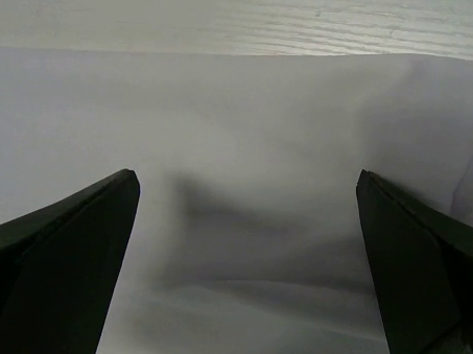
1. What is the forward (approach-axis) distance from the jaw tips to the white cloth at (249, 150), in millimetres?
Approximately 20 mm.
